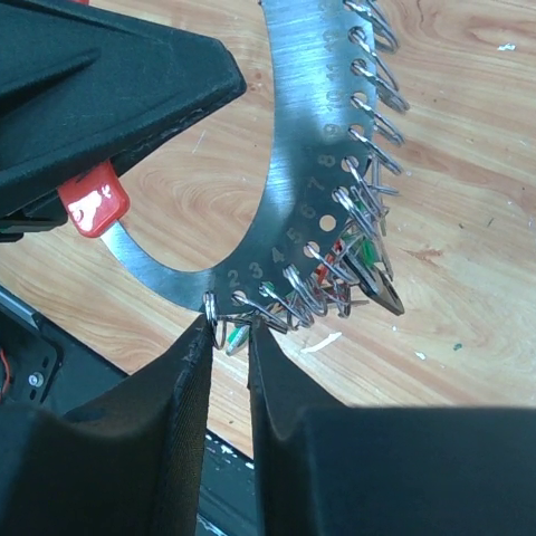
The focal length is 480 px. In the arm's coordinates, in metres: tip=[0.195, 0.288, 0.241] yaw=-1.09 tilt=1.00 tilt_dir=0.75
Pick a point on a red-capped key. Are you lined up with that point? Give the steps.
Red-capped key: at (94, 198)
Where the gripper would land if lowered vertically: (357, 315)
Offset right in the image ≈ -0.025 m
Offset up in the image ≈ 0.036 m
Image right, in the arm's axes = (cos(yaw), sin(yaw)) = (cos(-1.09), sin(-1.09)) = (0.462, -0.887)
Image up, in the arm's axes = (-sin(yaw), cos(yaw)) = (0.887, 0.462)
Move = offset right × image right + offset up × image up = -0.025 × (0.462, -0.887) + 0.036 × (0.887, 0.462) = (0.020, 0.039) m
New position = tip + move = (0.195, 0.288) + (0.020, 0.039) = (0.215, 0.327) m
Distance to move = √(0.020² + 0.039²) = 0.044 m
Lined up (within 0.02 m)? 0.044 ≥ 0.02, so no
